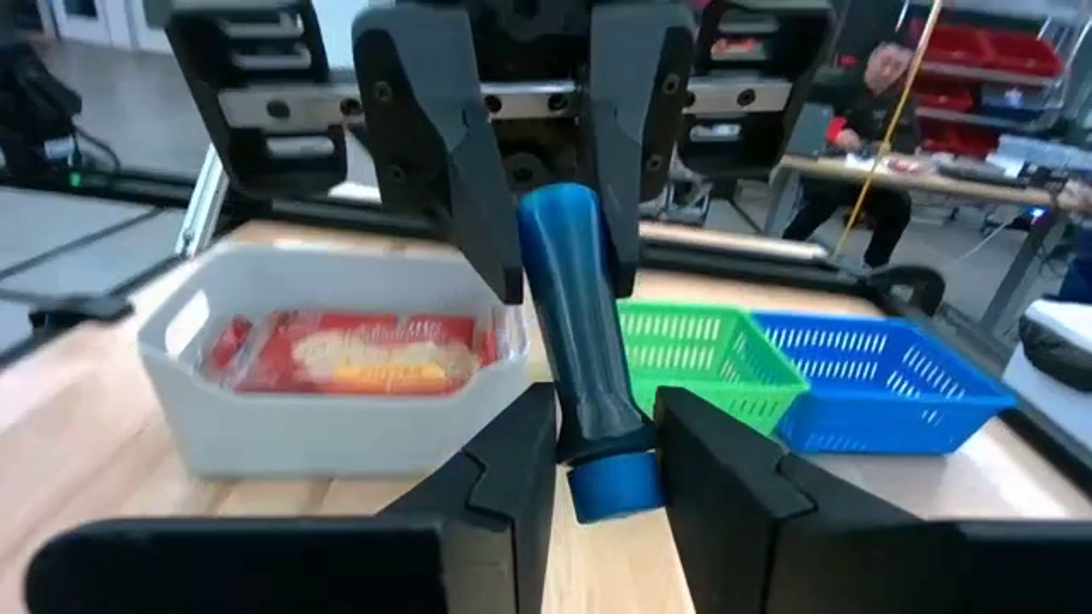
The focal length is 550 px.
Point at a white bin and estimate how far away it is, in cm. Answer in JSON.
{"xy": [294, 435], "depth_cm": 28.3}
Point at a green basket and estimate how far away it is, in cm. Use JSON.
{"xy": [700, 348], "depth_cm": 43.7}
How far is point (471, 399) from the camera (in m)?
0.29
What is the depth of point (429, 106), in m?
0.13
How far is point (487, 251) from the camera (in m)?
0.12
